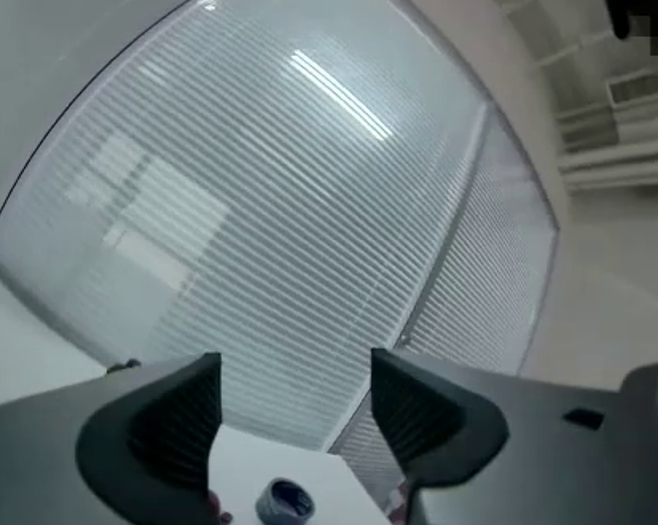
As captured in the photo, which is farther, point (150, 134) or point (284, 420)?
point (284, 420)

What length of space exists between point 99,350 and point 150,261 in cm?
22.6

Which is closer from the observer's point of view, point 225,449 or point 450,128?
point 225,449

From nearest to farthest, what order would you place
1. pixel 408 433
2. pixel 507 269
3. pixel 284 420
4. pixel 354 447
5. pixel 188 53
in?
1. pixel 408 433
2. pixel 188 53
3. pixel 284 420
4. pixel 354 447
5. pixel 507 269

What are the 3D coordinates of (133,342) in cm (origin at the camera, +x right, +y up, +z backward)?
(-39.0, -17.4, -38.5)

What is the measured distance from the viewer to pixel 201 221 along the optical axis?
427 mm

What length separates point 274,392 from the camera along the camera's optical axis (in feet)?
1.767

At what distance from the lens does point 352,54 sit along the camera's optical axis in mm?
527

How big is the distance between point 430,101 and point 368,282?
2.027ft

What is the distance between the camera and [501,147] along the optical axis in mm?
848

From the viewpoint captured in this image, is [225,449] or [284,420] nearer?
[225,449]

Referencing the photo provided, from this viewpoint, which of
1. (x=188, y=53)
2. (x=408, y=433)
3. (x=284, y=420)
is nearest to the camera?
(x=408, y=433)

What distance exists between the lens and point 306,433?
0.595 metres

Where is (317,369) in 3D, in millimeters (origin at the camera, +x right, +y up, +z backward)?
(-24, -271, -583)

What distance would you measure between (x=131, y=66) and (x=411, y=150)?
73.8cm

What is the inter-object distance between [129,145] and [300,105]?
0.381 metres

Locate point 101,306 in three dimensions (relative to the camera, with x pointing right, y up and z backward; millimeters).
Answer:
(-441, -97, -350)

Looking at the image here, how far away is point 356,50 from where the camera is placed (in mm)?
529

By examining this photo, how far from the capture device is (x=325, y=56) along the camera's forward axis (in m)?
0.494

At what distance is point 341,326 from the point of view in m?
0.599

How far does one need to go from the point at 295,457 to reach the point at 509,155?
1.336 meters

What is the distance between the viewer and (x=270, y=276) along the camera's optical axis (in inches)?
19.82

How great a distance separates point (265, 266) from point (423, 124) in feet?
2.049
